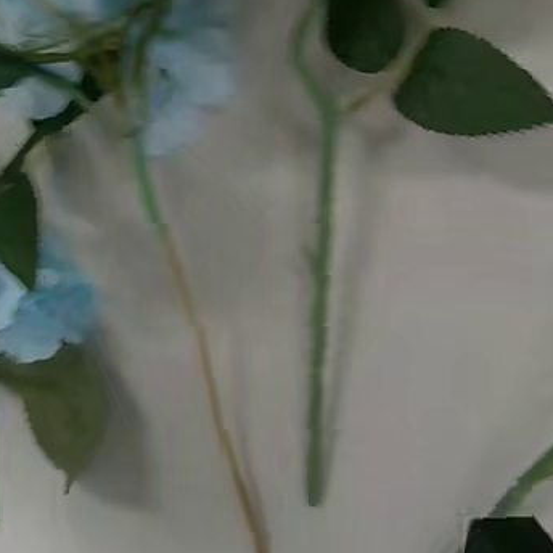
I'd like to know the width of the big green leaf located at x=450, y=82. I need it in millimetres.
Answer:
25 millimetres
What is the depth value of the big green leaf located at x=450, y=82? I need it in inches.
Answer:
7.9 inches
